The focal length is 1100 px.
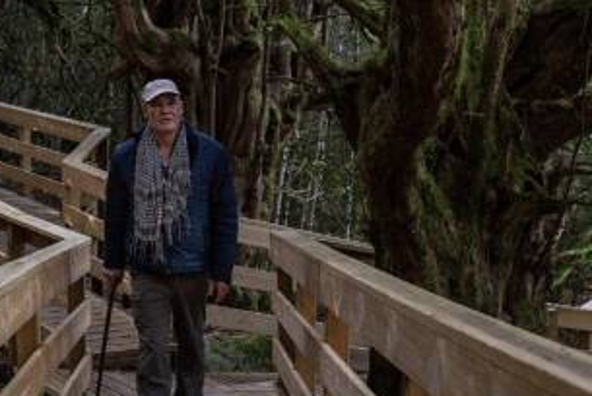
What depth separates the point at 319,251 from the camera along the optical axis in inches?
198

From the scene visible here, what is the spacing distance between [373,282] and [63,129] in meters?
9.59

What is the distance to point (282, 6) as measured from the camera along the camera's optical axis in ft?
28.3

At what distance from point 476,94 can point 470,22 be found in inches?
19.4

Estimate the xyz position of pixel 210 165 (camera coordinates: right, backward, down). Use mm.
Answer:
(-427, -5472, -160)

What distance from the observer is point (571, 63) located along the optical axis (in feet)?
25.5

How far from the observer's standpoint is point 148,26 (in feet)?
37.2

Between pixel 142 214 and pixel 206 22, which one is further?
pixel 206 22

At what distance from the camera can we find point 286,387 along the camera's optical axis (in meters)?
6.78

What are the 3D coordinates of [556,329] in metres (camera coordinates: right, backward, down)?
(2.37, -10.42, 1.20)

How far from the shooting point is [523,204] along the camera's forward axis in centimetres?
758

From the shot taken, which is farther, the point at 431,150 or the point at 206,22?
the point at 206,22

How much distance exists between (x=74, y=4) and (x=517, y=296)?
36.4ft

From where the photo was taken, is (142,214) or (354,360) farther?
(354,360)

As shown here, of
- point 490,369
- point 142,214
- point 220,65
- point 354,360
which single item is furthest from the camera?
point 220,65

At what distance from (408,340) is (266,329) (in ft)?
19.1

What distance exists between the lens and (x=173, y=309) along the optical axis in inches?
224

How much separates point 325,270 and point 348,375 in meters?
0.61

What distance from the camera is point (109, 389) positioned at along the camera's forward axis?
23.9ft

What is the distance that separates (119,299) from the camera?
9316 millimetres

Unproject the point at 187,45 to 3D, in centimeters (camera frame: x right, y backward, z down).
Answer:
(-115, -1153, -161)

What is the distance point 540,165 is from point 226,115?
4.76 metres

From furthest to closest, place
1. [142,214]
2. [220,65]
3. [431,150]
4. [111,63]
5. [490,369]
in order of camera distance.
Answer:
[111,63]
[220,65]
[431,150]
[142,214]
[490,369]
